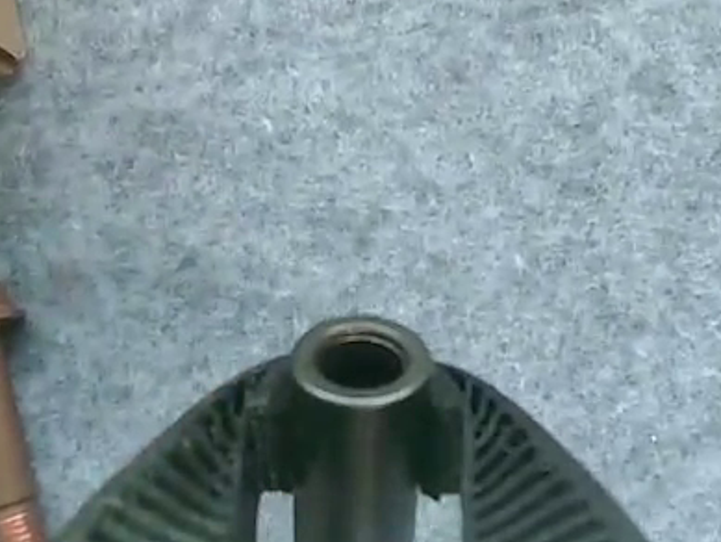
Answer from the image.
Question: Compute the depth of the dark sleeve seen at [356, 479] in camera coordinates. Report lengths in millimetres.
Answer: about 116 mm

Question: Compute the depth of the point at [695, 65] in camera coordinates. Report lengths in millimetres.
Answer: about 171 mm

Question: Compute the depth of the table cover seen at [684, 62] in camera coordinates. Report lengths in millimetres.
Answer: about 172 mm

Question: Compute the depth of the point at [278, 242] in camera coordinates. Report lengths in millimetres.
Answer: about 182 mm

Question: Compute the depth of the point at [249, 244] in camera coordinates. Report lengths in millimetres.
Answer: about 183 mm

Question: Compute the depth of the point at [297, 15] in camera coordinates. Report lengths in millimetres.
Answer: about 188 mm

